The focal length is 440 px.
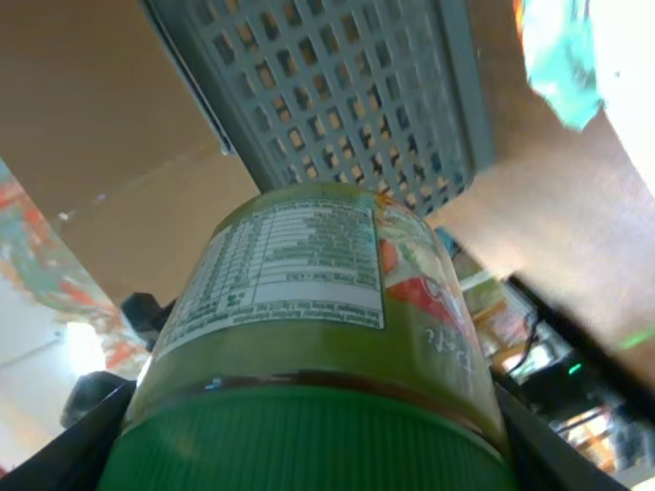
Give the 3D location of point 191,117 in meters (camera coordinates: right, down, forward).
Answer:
(-0.278, -0.261, 0.889)

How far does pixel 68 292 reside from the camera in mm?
2503

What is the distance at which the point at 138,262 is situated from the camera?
0.980m

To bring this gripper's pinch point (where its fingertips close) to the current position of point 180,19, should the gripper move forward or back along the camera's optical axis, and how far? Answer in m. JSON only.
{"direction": "forward", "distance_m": 0.263}

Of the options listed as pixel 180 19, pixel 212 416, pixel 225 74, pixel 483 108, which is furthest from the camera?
pixel 483 108

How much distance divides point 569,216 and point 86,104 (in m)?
0.844

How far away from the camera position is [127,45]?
2.670 feet

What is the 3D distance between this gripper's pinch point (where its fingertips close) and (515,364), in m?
0.566

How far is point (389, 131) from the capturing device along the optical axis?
48.9 cm

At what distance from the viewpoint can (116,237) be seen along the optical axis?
948 mm

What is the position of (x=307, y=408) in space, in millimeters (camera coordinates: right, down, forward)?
(-3, 22, 61)

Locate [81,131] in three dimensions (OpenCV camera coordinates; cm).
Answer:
(-49.1, -22.7, 85.0)

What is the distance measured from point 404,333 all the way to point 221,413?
1.26 inches

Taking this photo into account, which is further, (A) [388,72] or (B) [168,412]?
(A) [388,72]

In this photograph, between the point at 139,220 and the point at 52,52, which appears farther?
the point at 139,220

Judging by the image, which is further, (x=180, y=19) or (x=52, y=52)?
(x=52, y=52)

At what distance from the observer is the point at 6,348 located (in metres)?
2.475

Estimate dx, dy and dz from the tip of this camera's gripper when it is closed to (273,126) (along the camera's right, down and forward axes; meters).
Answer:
(-0.049, -0.154, 0.346)

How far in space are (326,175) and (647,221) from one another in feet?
0.947

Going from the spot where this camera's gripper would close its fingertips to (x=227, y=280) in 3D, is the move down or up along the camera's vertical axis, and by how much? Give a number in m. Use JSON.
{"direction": "up", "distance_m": 0.028}

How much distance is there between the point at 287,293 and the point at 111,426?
0.036 meters

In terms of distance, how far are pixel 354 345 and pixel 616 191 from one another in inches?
15.05

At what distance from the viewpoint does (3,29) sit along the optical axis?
76.2cm

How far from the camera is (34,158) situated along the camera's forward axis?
848mm

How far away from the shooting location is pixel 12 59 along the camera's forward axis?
78.0 cm

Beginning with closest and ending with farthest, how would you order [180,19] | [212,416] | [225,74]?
1. [212,416]
2. [180,19]
3. [225,74]

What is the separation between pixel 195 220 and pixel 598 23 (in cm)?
84.9
